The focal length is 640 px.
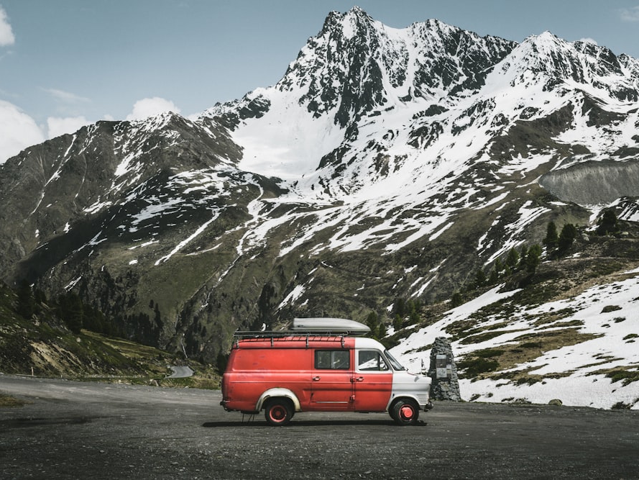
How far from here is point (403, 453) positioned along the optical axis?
16561 mm

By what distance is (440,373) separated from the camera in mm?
45872

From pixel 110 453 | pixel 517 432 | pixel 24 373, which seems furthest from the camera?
pixel 24 373

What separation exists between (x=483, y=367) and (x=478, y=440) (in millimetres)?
48414

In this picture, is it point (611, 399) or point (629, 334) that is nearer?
point (611, 399)

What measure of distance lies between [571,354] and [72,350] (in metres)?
56.0

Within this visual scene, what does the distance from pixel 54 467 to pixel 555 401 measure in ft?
116

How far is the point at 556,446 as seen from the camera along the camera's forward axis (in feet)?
60.5

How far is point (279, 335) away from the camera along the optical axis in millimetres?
24918

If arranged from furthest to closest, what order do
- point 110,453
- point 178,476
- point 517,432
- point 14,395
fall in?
point 14,395, point 517,432, point 110,453, point 178,476

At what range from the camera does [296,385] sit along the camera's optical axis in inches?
949

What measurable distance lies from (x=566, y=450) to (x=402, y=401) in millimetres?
8059

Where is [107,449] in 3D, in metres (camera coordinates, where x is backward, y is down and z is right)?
(-16.71, 5.48, -5.55)

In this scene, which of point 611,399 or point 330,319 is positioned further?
point 611,399

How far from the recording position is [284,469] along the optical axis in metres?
14.1

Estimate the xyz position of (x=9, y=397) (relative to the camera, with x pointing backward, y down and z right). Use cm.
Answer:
(-3302, 814, -1600)

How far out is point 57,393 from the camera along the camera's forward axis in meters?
39.3

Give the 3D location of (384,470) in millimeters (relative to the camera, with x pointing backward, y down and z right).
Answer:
(-14082, 5091, 1448)

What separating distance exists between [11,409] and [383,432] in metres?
17.2

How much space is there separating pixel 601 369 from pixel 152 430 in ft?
127

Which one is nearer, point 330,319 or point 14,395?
point 330,319

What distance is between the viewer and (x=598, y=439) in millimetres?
20433

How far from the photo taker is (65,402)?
3429 centimetres
